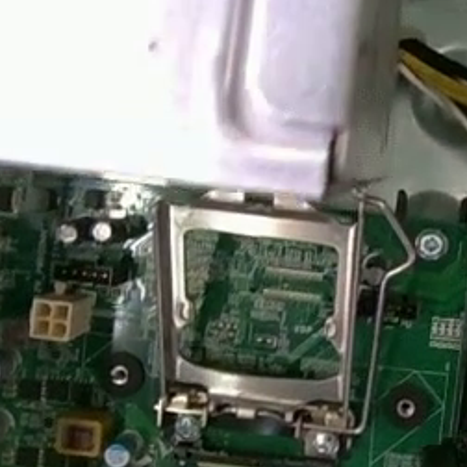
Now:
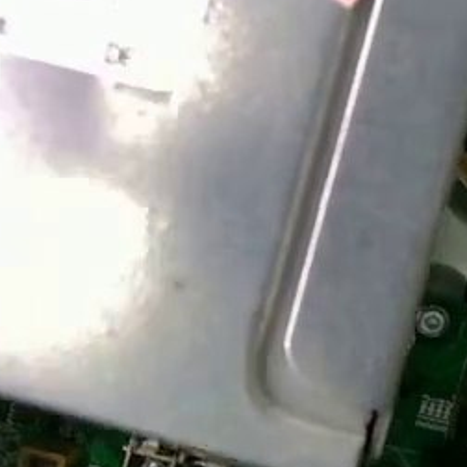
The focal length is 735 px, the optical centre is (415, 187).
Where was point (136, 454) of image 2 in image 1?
[167, 412]
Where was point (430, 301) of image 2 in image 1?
[427, 224]
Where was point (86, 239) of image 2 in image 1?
[69, 18]
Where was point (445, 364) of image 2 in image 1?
[449, 283]
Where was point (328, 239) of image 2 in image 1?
out of view
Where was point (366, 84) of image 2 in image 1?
out of view
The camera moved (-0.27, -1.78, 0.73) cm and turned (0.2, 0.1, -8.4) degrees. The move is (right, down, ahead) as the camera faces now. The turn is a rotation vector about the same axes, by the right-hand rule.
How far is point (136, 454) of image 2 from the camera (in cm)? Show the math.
Match in image 1: (167, 412)
Lens distortion: small
With the camera's turn undone = (167, 412) rotated by (-0.2, -0.1, 8.4) degrees = (135, 376)
Disparity in y = 376 − 454 = -78 px
Pixels from centre = 376 − 187 = 189 px
Depth = (focal length × move down − pixels from centre × move ahead) / disparity = (735 × (-1.78) − 189 × 0.73) / (-78) = (-1308.3 − 137.97) / (-78) = -1446.27 / (-78) = 18.5 cm
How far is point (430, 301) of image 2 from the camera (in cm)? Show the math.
Match in image 1: (427, 224)
Lens distortion: small
With the camera's turn undone = (427, 224) rotated by (-0.2, -0.1, 8.4) degrees = (420, 228)
Disparity in y = 228 − 301 = -73 px
Pixels from centre = 228 − 187 = 41 px
Depth = (focal length × move down − pixels from centre × move ahead) / disparity = (735 × (-1.78) − 41 × 0.73) / (-73) = (-1308.3 − 29.93) / (-73) = -1338.23 / (-73) = 18.3 cm
